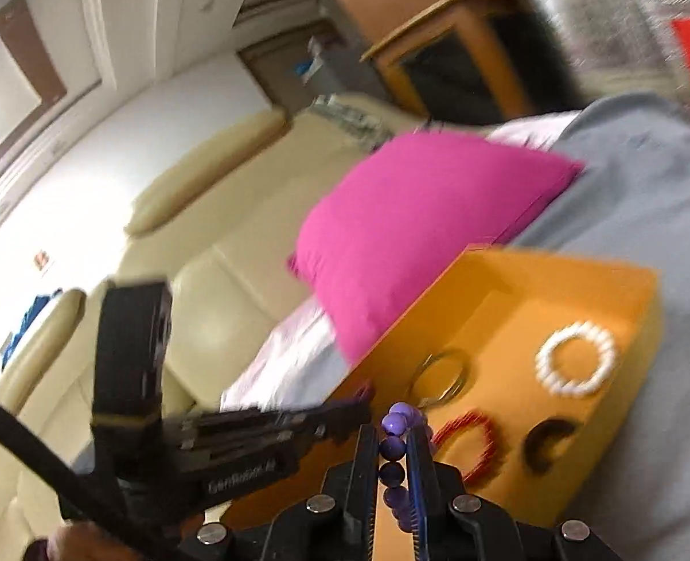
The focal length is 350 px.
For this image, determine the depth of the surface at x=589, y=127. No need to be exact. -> The surface at x=589, y=127 has a depth from the camera of 46 centimeters.
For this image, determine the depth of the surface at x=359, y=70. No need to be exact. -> The surface at x=359, y=70 has a depth from the camera of 400 centimeters.
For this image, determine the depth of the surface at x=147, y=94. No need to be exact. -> The surface at x=147, y=94 has a depth from the camera of 343 centimeters.
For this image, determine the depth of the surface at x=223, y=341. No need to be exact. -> The surface at x=223, y=341 has a depth from the camera of 65 centimeters.
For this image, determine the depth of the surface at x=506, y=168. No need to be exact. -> The surface at x=506, y=168 has a depth from the camera of 40 centimeters.
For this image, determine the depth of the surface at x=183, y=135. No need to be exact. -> The surface at x=183, y=135 has a depth from the camera of 371 centimeters.
